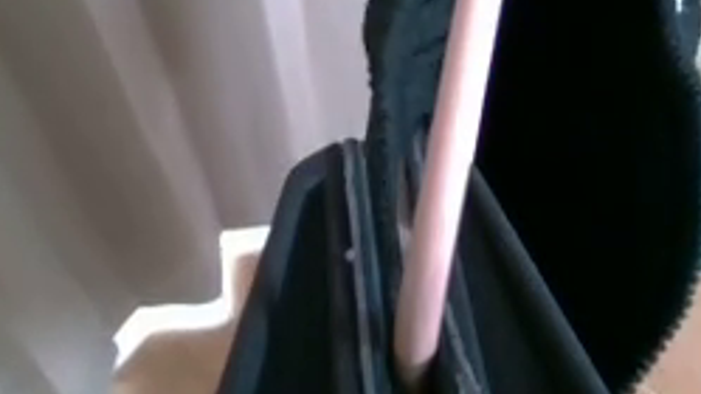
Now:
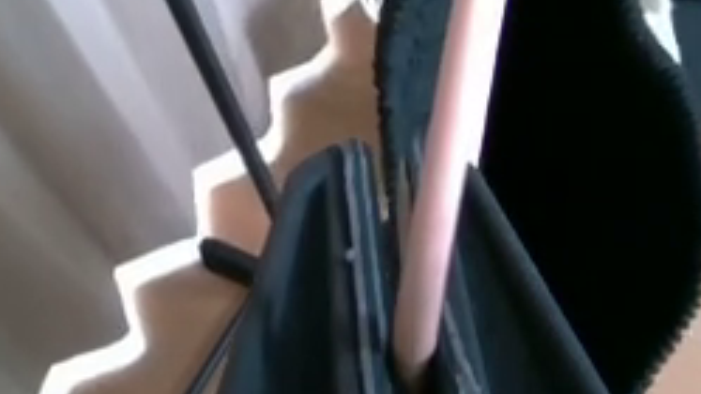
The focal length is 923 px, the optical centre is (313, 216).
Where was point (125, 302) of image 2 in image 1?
[223, 267]
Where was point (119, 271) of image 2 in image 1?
[226, 236]
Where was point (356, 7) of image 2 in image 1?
hidden
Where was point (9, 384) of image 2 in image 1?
[97, 309]
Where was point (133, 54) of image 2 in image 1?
[316, 40]
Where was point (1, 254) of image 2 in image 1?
[132, 188]
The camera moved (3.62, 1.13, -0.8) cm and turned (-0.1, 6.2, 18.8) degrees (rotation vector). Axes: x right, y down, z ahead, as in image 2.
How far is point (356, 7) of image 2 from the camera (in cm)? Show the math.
Match in image 1: hidden, so can't triangulate
Depth by eye ≈ 165.0 cm
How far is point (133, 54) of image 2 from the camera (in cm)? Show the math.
Match in image 1: (316, 40)
Lens distortion: small
Corrected for the turn = (316, 40) rotated by (0.1, -6.2, -18.8) degrees = (160, 62)
Shift in x = 160 − 133 = 27 px
Pixels from centre = 160 − 313 = -153 px
Depth = (focal length × move right − pixels from centre × move ahead) / shift = (923 × 3.62 − (-153) × (-0.8)) / 27 = (3341.26 − 122.4) / 27 = 3218.86 / 27 = 119.2 cm
